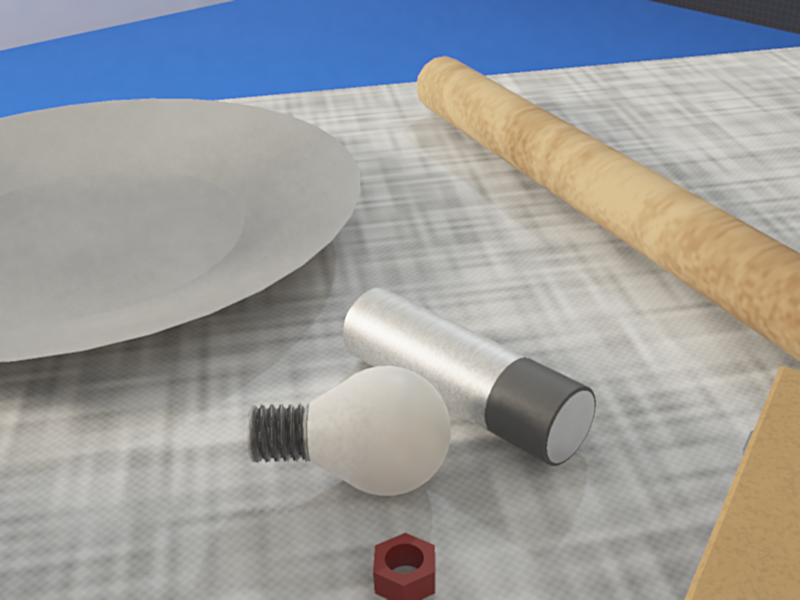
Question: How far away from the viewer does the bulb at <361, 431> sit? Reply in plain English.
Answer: 20.9 cm, roughly.

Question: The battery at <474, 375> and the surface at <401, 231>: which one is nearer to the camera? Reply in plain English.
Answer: The battery at <474, 375>, I think.

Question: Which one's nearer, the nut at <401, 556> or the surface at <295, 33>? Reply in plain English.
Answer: The nut at <401, 556>, by the look of it.

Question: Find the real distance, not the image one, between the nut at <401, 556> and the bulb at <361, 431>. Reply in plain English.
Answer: Somewhere around 2.8 cm.

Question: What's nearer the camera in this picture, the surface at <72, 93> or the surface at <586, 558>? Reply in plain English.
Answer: I'd say the surface at <586, 558>.

